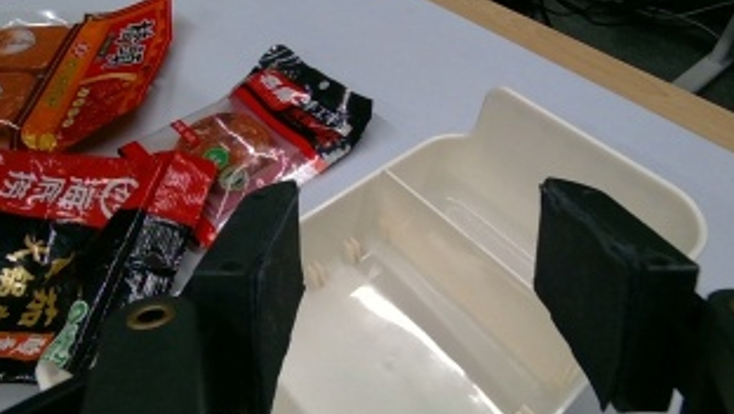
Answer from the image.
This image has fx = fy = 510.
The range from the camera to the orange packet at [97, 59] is 41.5 centimetres.
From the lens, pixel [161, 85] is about 40.9 centimetres away.
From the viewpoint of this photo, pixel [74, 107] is 37.7 centimetres away.
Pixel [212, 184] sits 32.1 centimetres from the camera.
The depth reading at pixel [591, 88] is 40.5 centimetres.
